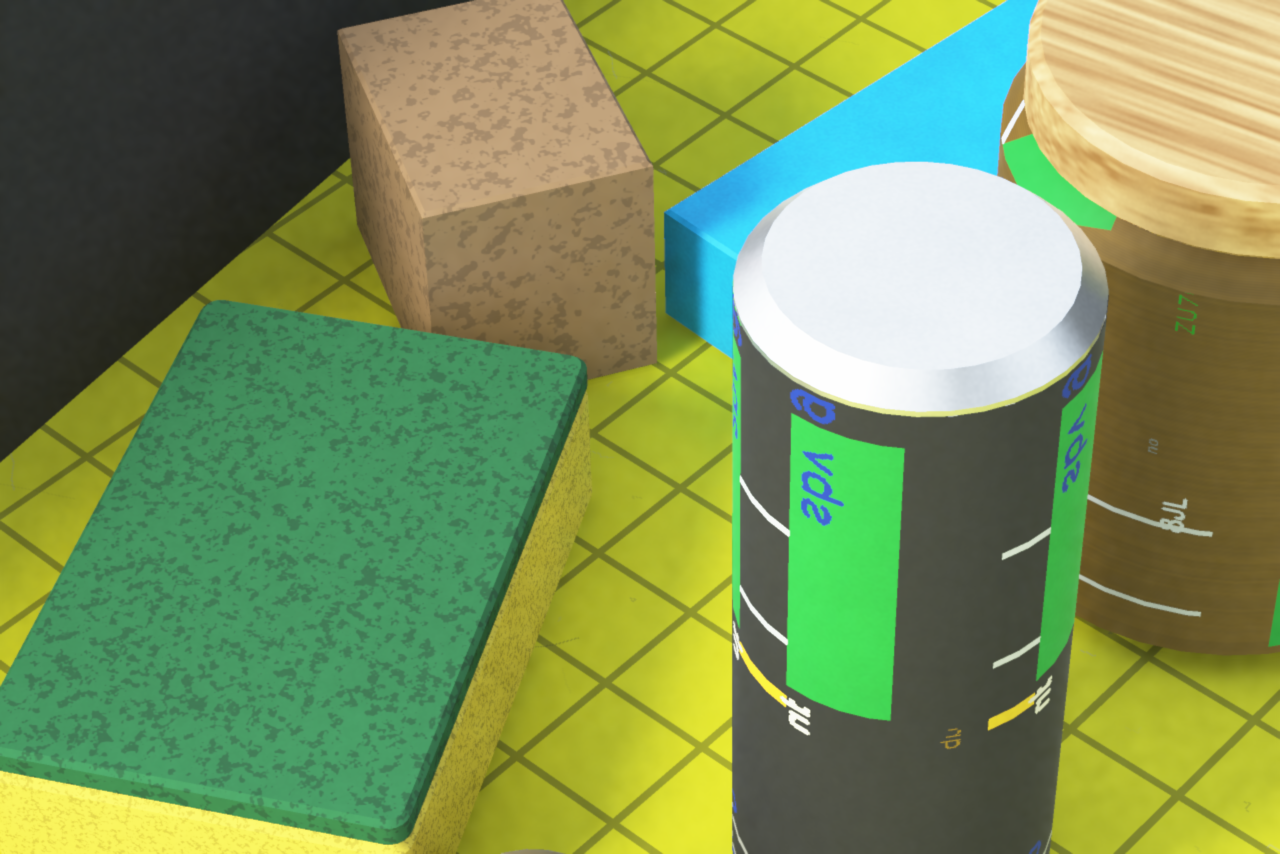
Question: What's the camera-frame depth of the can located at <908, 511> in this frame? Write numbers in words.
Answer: Forty-five centimetres.

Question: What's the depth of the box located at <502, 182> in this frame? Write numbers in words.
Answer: Sixty centimetres.

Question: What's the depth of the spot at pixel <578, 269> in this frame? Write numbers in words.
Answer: Sixty-two centimetres.

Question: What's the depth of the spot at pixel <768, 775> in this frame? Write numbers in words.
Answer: Fifty-one centimetres.

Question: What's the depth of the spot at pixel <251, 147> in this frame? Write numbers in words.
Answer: Sixty-six centimetres.

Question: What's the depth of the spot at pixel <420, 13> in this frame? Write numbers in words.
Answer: Sixty-four centimetres.

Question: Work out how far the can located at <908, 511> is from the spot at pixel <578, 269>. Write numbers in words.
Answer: Eighteen centimetres.

